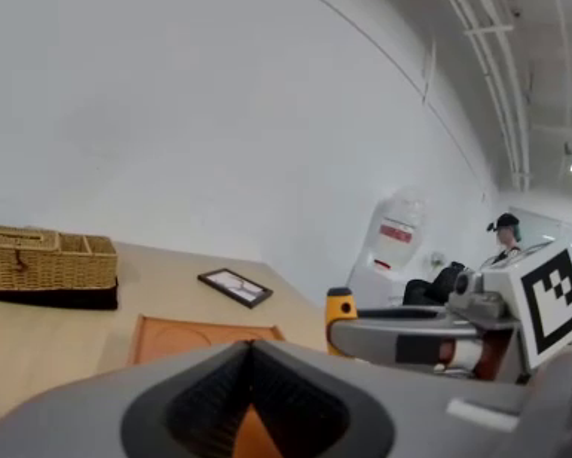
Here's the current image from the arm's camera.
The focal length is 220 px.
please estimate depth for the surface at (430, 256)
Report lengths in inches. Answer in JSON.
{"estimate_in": 82.3}
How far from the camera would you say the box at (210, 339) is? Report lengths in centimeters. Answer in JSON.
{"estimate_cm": 30.2}
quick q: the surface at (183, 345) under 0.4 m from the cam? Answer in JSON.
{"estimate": true}
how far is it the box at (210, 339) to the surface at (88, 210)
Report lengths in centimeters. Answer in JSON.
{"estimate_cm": 66.5}
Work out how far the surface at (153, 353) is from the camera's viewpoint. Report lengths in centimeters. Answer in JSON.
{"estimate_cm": 23.1}
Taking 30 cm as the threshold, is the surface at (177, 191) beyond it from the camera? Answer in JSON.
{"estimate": true}
